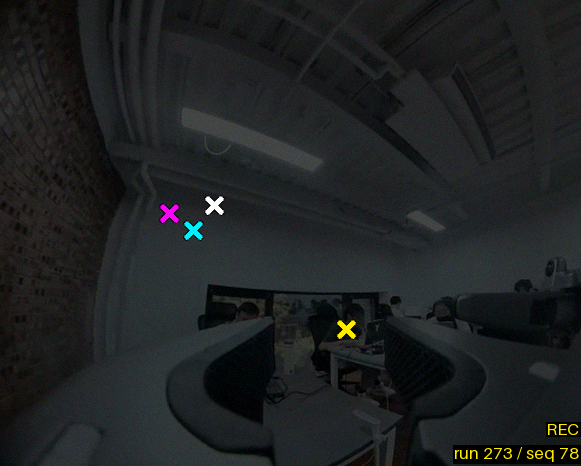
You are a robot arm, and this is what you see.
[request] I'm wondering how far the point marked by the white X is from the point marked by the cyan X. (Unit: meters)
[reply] Best guess: 0.46 m.
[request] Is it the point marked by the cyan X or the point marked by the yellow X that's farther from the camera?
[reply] That's the point marked by the cyan X.
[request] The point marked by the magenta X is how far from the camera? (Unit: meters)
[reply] I'd say 2.20 m.
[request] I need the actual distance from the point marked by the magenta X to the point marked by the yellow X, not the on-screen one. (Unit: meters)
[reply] That's roughly 2.59 m.
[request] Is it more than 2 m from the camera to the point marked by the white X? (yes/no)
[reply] yes
